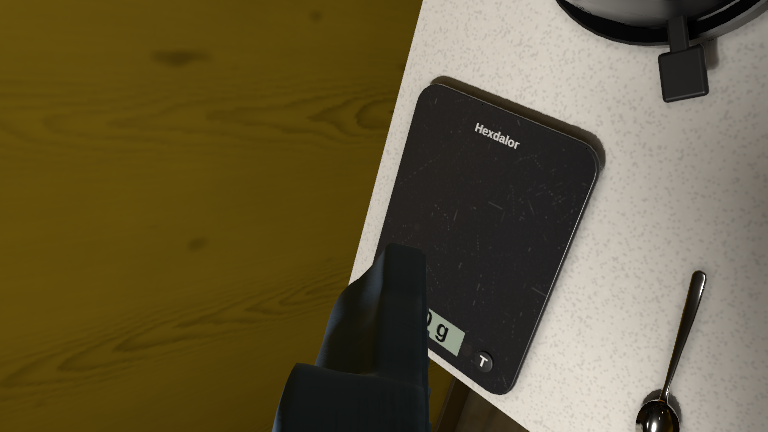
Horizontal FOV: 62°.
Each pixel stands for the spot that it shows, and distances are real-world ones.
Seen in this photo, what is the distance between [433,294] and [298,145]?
15.25 inches

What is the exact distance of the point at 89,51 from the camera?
0.608 meters

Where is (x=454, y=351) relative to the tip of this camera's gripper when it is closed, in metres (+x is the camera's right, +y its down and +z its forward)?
(0.054, 0.094, 0.392)

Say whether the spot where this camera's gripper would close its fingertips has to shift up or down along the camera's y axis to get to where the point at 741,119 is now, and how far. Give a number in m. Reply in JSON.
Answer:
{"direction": "up", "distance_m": 0.082}

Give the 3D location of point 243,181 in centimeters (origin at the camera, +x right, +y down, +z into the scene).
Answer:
(-18.2, -4.5, 81.9)

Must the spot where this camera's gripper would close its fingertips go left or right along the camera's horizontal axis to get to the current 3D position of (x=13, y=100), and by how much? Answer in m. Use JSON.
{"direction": "left", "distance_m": 0.345}

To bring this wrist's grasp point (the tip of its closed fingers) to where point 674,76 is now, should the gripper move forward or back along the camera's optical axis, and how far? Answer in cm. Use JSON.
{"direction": "forward", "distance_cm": 22.8}

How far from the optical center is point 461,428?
173.9cm

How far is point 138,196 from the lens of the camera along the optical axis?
28.20 inches

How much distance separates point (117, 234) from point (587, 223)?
517 millimetres

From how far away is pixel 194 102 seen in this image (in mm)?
716

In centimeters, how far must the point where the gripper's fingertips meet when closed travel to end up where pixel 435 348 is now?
41.9

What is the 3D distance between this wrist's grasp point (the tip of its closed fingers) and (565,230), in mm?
335

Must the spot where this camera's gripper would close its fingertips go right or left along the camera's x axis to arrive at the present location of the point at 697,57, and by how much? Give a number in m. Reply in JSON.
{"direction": "right", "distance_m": 0.175}

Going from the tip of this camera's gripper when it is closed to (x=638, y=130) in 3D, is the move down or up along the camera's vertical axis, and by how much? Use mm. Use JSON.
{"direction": "up", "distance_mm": 81}

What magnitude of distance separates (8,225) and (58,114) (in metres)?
0.121

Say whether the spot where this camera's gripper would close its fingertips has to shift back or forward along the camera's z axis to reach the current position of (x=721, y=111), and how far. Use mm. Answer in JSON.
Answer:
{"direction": "forward", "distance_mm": 250}

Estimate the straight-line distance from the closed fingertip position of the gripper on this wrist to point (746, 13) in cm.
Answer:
32.6

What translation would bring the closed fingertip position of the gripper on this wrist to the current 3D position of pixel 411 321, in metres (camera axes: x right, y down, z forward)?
(-0.002, -0.003, -0.037)

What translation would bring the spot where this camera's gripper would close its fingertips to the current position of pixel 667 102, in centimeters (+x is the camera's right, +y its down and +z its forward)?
(16.5, -9.1, 23.4)
